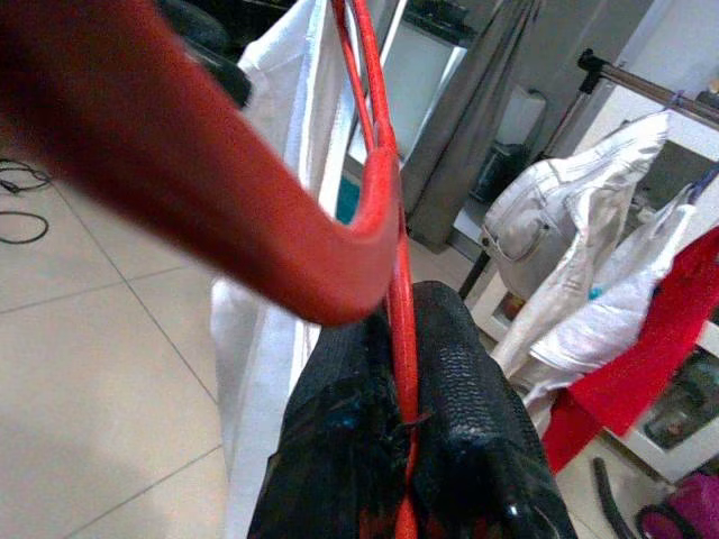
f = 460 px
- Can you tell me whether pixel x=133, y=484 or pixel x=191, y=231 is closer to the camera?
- Pixel x=191, y=231
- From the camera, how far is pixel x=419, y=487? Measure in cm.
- Approx. 6 centimetres
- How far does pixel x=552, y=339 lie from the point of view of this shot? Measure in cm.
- Approx. 61 centimetres
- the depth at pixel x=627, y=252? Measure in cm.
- Approx. 67 centimetres
